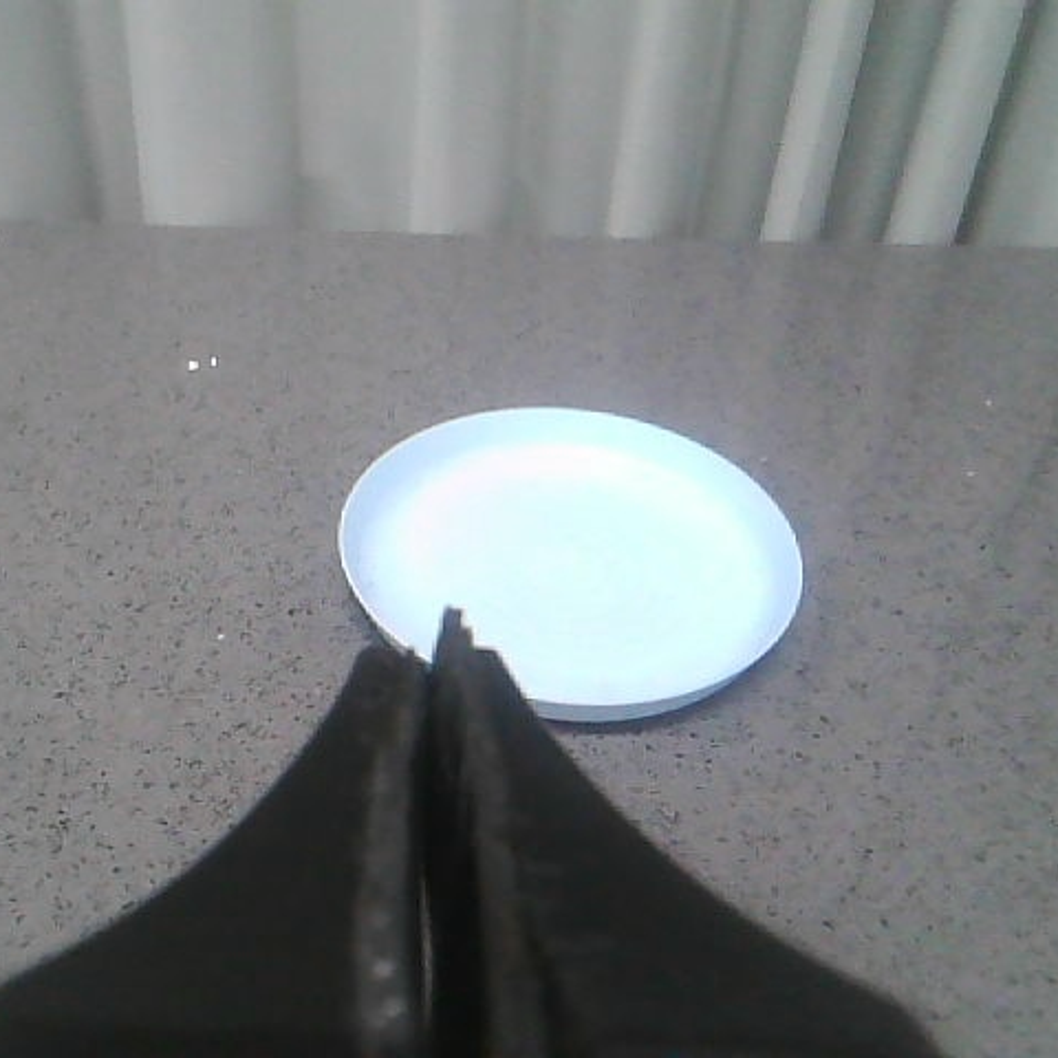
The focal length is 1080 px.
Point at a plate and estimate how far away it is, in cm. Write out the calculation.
Position in the image: (605, 552)
Opposite edges: (375, 461), (766, 649)
Size in the image = sqrt((766 - 375)^2 + (649 - 461)^2) = 434 px
True size: about 18.0 cm
Distance = focal length * true size / size in the image = 1080 * 18.0 / 434 = 44.8 cm
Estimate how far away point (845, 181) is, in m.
0.723
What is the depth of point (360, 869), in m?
0.074
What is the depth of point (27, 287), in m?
0.641
